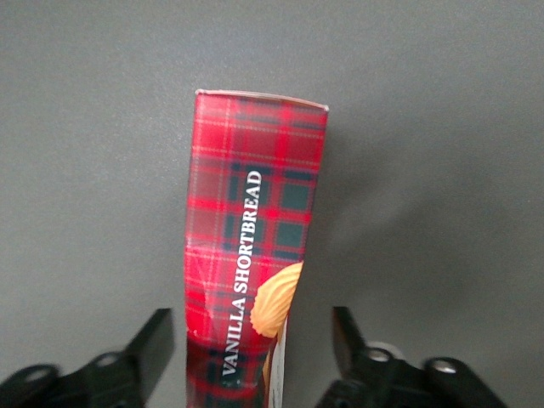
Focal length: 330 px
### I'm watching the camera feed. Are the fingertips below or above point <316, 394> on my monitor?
In the camera image, the fingertips are above point <316, 394>.

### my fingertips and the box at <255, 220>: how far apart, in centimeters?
7.7 centimeters away.

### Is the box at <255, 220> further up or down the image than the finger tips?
The box at <255, 220> is further up in the image.

